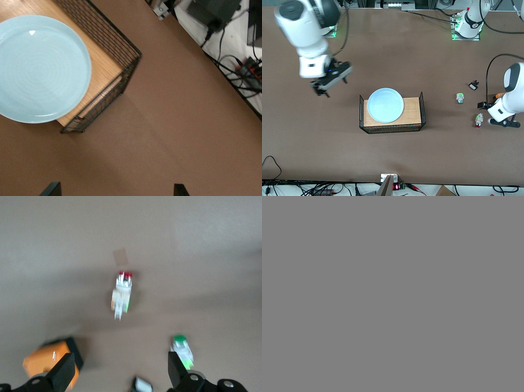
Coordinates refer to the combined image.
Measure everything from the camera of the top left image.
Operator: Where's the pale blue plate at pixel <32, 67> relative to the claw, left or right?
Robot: left
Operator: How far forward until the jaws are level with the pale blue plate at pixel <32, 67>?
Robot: 18.7 cm
